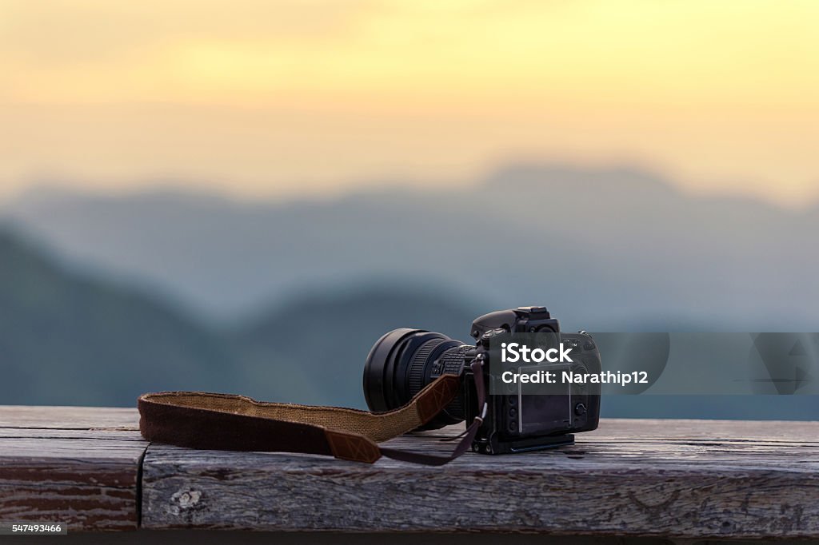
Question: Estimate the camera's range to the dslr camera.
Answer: About 4.2 ft.

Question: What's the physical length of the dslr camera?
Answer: Approximately 0.7 ft.

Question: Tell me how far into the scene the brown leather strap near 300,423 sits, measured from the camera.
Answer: The camera is 4.1 ft from the brown leather strap near 300,423.

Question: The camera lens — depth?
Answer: It's 4.5 ft away.

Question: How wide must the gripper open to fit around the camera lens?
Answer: 0.3 ft

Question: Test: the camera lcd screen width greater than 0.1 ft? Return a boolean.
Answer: true

